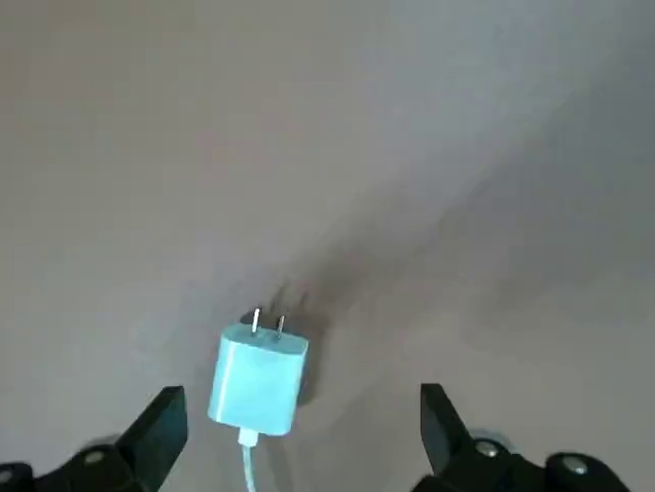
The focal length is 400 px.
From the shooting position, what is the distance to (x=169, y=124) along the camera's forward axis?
0.681ft

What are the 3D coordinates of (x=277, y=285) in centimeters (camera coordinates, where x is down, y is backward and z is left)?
(2.1, -21.0, 2.7)

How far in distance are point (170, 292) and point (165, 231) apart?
1.33 inches

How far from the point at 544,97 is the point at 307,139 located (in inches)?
4.49

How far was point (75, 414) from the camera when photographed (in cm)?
23.1

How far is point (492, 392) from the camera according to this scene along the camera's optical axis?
0.203 metres

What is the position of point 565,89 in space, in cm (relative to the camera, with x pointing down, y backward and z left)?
(-7.3, -18.5, -11.1)

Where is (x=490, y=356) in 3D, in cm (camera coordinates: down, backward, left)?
(5.6, -20.2, -8.3)

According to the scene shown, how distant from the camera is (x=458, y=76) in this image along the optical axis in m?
0.189

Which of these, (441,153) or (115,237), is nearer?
(441,153)

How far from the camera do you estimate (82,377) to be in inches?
8.98

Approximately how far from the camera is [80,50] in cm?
20.8

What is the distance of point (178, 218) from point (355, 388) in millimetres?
131

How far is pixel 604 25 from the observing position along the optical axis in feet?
0.590

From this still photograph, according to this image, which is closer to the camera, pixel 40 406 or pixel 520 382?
pixel 520 382

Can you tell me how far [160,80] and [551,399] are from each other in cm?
25.9

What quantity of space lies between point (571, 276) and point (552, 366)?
47mm

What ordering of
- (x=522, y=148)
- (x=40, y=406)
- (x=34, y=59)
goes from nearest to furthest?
(x=522, y=148) < (x=34, y=59) < (x=40, y=406)

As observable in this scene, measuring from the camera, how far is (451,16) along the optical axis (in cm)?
18.7

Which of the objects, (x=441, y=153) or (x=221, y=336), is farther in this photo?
(x=221, y=336)

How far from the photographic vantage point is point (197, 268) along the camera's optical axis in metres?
0.214

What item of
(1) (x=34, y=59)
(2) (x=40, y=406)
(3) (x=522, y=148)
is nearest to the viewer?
(3) (x=522, y=148)

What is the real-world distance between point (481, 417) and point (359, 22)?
20.8 centimetres
